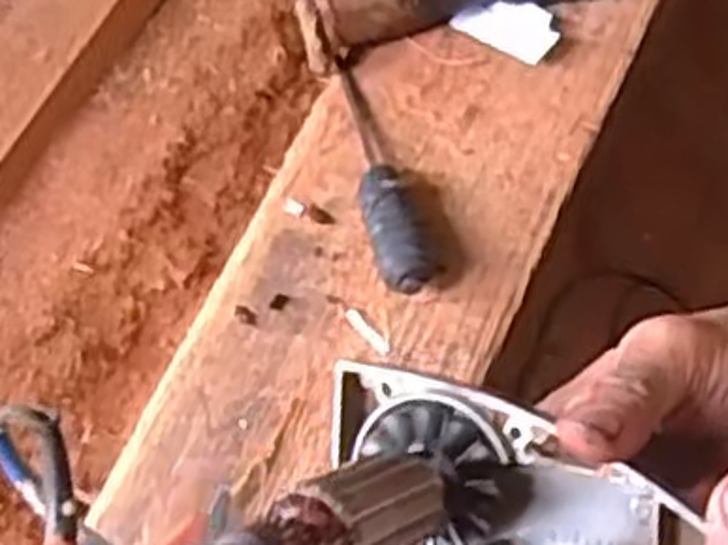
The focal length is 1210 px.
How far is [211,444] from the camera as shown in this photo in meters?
0.794

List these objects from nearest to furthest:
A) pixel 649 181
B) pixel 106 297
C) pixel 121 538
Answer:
pixel 121 538 < pixel 106 297 < pixel 649 181

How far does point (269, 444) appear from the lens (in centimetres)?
78.4

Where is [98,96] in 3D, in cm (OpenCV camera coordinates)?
(-22.2, -14.7, 107.0)

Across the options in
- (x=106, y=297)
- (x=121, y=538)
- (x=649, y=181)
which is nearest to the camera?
(x=121, y=538)

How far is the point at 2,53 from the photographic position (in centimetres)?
108.0

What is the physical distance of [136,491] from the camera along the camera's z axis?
79.0cm

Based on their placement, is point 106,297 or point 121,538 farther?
point 106,297

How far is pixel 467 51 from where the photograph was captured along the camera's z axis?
886mm

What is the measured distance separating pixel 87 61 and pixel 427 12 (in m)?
0.329

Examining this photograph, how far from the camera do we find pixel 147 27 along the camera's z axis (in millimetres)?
1089

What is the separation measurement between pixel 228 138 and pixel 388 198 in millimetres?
304

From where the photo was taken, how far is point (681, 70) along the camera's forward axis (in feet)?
5.480

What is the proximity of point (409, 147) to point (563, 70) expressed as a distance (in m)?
0.125

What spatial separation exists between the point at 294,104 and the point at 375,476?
0.804 metres

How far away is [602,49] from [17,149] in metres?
0.483

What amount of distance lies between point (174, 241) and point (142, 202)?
41mm

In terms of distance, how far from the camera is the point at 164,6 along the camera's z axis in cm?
109.8

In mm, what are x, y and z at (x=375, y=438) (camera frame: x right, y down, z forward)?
(4, 53, 383)

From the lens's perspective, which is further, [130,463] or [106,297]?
[106,297]

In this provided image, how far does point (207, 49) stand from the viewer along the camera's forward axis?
109.6 centimetres

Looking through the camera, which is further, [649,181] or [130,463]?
[649,181]

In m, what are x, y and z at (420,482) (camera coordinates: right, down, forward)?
(0.016, 0.061, 0.347)
